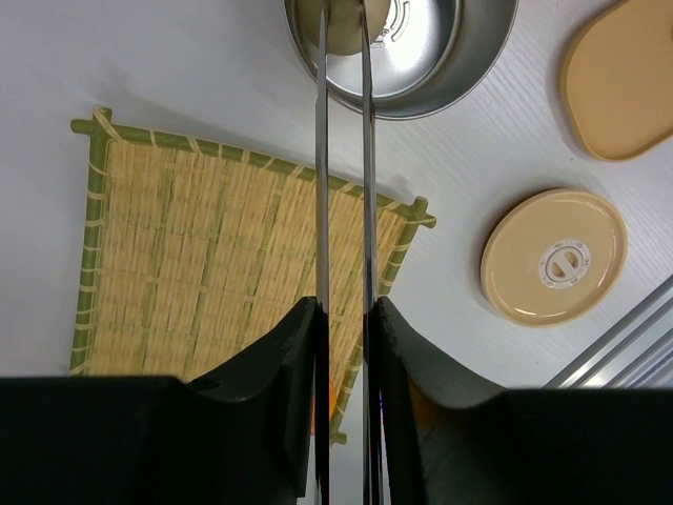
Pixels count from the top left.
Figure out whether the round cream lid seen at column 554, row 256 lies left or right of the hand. right
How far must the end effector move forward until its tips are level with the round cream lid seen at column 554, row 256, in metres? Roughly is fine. 0.12 metres
